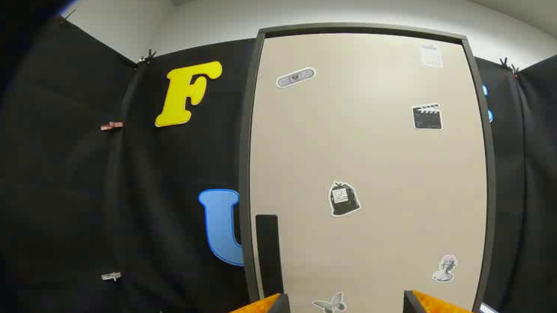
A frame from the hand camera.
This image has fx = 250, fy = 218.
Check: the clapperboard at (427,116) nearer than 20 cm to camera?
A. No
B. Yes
A.
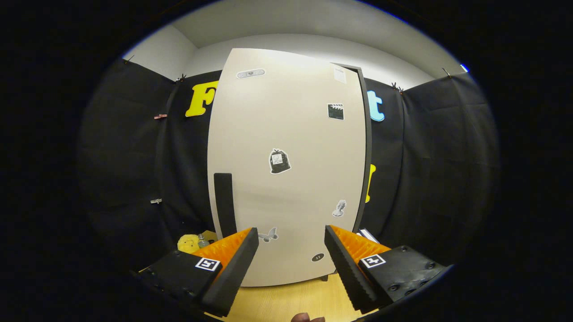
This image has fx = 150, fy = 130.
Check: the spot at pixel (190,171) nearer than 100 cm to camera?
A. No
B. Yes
B.
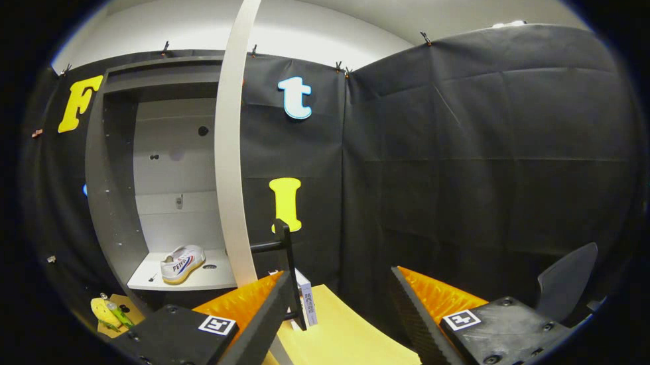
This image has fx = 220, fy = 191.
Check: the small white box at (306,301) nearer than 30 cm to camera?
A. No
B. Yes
A.
